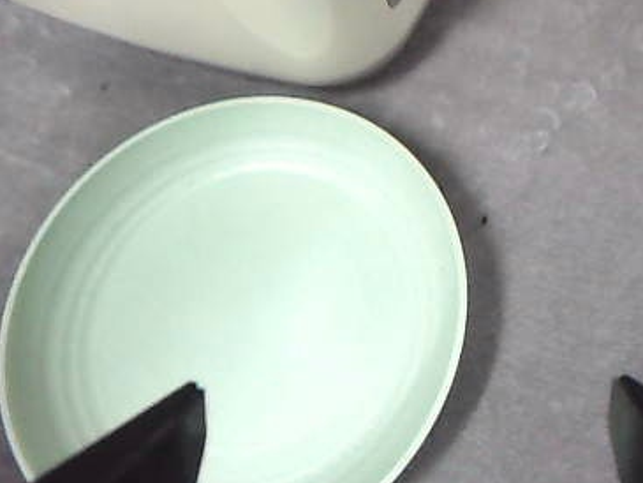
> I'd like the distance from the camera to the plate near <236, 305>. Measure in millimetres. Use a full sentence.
In this image, the depth of the plate near <236, 305> is roughly 357 mm.
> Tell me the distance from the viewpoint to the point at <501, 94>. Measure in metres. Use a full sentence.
The distance between the lens and the point at <501, 94> is 0.365 m.
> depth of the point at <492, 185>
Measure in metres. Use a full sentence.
From the lens, the point at <492, 185> is about 0.349 m away.
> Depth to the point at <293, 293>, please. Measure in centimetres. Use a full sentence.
The range from the camera to the point at <293, 293> is 35.3 cm.
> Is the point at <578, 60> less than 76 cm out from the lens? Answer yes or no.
yes
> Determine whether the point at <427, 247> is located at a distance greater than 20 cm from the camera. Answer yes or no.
yes
